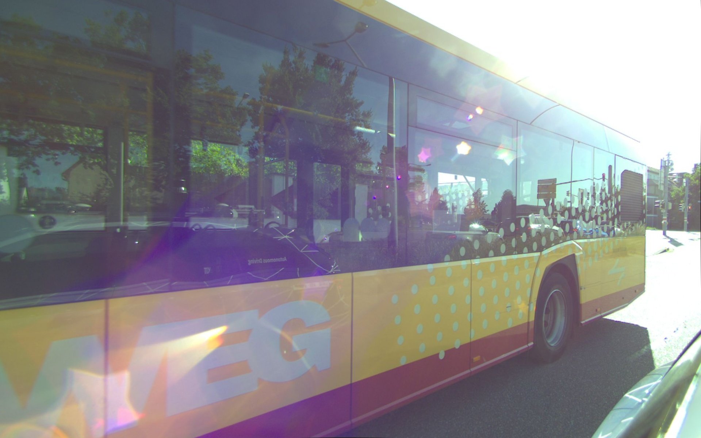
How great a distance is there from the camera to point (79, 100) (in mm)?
2707

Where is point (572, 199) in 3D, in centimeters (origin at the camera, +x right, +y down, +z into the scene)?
(319, -20, 510)

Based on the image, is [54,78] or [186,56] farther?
[54,78]

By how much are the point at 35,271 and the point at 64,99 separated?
4.97 feet

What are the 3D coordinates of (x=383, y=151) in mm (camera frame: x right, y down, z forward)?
(546, -874, 5213)

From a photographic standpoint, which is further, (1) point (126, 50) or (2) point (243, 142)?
(2) point (243, 142)

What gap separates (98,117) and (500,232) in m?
3.83

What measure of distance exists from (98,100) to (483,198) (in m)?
4.12

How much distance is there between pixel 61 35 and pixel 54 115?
7.43ft

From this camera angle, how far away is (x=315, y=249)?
493 centimetres

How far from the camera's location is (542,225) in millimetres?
3822

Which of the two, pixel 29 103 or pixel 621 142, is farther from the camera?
pixel 621 142

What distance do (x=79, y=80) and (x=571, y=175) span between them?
19.2ft

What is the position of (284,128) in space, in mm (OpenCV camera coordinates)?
(-695, -942, 4117)

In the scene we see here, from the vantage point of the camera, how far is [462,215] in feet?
9.18

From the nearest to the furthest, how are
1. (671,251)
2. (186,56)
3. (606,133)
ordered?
(186,56), (606,133), (671,251)

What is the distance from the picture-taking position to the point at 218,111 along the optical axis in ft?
11.8

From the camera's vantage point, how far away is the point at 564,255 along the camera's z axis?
3.96 meters

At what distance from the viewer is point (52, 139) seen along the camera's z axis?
315cm

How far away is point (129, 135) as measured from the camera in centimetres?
356

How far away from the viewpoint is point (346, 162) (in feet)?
17.4

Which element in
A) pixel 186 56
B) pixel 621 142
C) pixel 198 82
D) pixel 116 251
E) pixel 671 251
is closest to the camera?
pixel 186 56

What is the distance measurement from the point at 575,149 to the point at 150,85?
5258 mm
